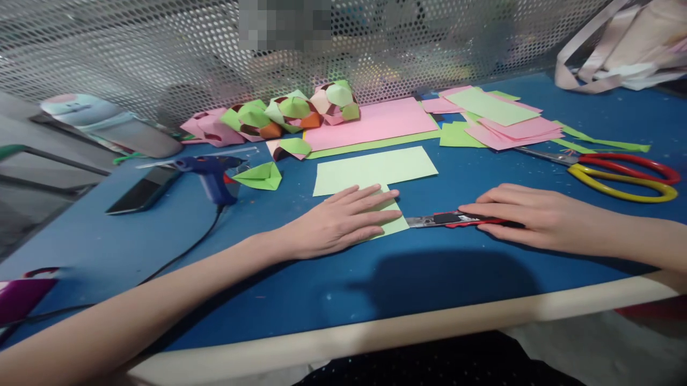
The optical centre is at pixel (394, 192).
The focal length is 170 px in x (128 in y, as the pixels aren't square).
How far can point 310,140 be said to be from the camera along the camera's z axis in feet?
1.292

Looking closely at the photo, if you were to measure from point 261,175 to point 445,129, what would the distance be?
1.257 ft

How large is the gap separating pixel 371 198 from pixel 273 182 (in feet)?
0.739

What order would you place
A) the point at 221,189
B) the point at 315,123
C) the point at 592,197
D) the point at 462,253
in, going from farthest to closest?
the point at 315,123 → the point at 221,189 → the point at 592,197 → the point at 462,253

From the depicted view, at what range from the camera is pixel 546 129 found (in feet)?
1.028

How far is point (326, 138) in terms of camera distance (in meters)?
0.392

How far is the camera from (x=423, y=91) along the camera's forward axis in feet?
1.613

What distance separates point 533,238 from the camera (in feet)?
0.547

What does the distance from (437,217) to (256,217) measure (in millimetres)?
283

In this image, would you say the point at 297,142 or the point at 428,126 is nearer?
the point at 297,142

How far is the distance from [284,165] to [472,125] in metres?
0.407

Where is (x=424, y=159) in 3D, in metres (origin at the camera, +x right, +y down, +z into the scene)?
(0.054, -0.079, 0.303)

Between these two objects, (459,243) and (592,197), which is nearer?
(459,243)

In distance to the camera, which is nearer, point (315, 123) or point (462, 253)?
point (462, 253)

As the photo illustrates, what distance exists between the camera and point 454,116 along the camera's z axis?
1.274ft

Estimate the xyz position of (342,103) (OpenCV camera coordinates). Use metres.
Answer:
(-0.112, -0.256, 0.369)

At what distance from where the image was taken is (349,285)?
7.48 inches

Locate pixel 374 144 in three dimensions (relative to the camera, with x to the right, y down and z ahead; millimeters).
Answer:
(-41, -135, 360)

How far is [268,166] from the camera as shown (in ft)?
1.041

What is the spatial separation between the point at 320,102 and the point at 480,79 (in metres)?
0.435

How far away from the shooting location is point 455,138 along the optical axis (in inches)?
13.18

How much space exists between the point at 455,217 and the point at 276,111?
456 millimetres

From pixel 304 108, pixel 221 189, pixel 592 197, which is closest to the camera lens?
pixel 592 197
